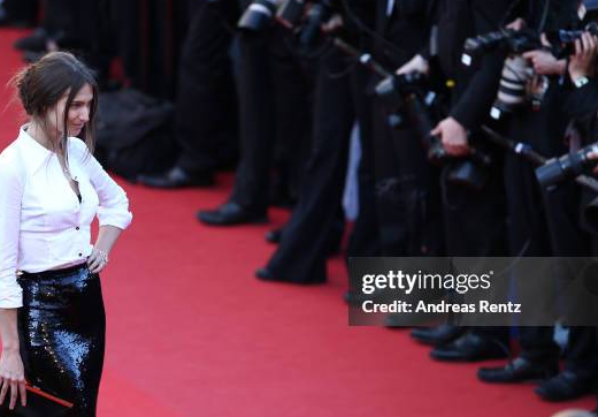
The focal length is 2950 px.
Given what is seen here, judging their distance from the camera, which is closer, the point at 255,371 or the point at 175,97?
the point at 255,371

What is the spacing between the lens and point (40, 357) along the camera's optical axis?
319 inches

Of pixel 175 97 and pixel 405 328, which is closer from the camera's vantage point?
pixel 405 328

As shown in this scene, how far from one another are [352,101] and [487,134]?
2020 millimetres

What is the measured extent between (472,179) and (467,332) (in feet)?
3.17

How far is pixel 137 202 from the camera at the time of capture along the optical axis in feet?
51.3

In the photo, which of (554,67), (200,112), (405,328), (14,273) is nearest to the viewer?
(14,273)

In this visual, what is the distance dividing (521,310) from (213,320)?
146 centimetres

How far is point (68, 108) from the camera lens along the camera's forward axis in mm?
7986

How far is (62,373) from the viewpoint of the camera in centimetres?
816

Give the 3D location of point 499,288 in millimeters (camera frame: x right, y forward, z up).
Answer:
(808, 11894, -322)

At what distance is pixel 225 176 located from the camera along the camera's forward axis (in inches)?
656

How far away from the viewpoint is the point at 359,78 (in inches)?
513

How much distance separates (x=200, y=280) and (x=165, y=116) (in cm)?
311

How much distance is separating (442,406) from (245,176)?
4315 millimetres

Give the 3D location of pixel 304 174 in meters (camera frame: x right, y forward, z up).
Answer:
(0.02, 14.05, 0.16)

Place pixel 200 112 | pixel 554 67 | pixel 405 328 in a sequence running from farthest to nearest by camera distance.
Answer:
1. pixel 200 112
2. pixel 405 328
3. pixel 554 67

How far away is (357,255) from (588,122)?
3615mm

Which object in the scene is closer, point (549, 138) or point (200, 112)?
point (549, 138)

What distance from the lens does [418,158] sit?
12.4m

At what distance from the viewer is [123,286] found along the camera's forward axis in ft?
43.5

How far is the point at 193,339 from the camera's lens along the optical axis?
39.6ft

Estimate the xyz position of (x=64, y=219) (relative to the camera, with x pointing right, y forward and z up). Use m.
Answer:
(-0.64, 8.02, -0.03)
